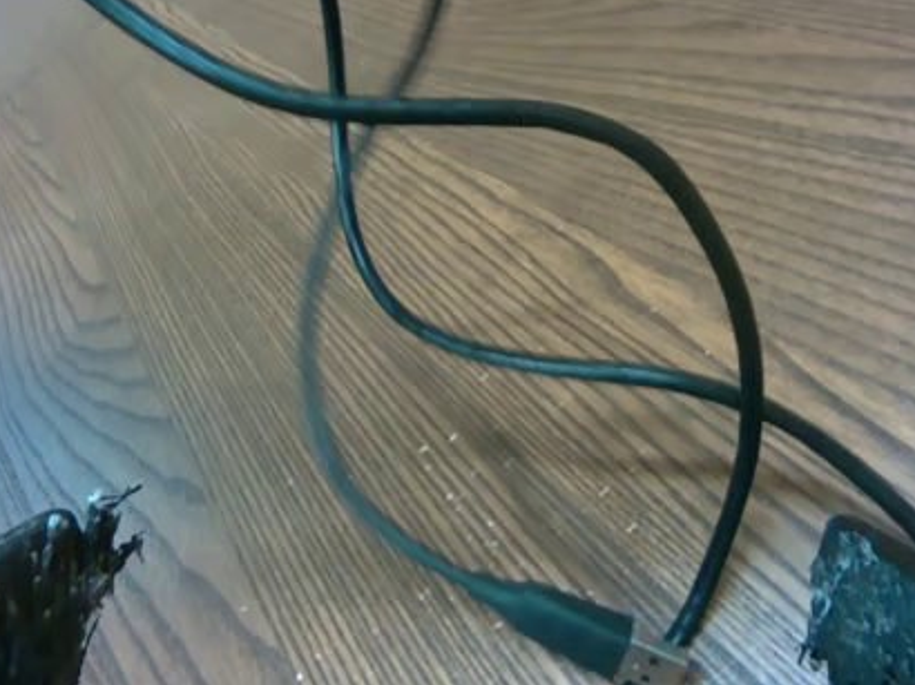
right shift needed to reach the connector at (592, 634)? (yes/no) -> yes
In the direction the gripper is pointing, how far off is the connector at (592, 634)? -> 4.8 cm
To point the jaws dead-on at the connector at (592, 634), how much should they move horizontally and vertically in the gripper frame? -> right 3.0 cm; down 7.4 cm
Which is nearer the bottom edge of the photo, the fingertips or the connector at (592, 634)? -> the connector at (592, 634)
